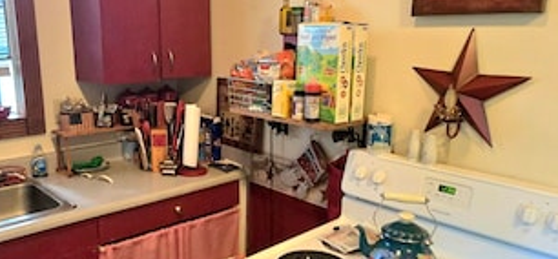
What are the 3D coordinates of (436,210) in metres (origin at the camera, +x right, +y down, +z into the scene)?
(0.46, 0.24, 1.45)

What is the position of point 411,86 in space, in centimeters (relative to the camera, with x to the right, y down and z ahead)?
(42, -13, 159)

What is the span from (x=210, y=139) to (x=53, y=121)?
2.38 feet

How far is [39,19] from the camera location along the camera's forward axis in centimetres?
195

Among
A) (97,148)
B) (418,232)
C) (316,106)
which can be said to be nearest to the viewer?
(418,232)

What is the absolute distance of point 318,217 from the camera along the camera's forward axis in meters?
1.95

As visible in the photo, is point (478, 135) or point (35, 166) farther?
point (35, 166)

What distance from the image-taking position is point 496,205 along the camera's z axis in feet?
4.46

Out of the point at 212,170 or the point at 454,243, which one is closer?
the point at 454,243

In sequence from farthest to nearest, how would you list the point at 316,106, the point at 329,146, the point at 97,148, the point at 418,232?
the point at 97,148 → the point at 329,146 → the point at 316,106 → the point at 418,232

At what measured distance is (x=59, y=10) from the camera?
6.58ft

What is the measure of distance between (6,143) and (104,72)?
546mm

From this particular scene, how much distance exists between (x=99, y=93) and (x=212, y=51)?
22.9 inches

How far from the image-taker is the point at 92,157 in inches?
86.2

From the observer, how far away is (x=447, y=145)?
153 cm

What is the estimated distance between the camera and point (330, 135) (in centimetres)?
184

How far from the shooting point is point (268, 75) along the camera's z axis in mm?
1703

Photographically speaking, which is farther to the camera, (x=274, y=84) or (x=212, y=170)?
(x=212, y=170)

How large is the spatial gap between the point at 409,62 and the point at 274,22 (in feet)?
2.09

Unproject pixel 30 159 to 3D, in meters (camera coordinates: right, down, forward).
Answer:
(-1.10, 0.13, 1.97)

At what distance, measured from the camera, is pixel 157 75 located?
2.08m

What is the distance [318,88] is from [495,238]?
0.66 metres

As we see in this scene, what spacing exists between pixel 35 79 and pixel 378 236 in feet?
5.07
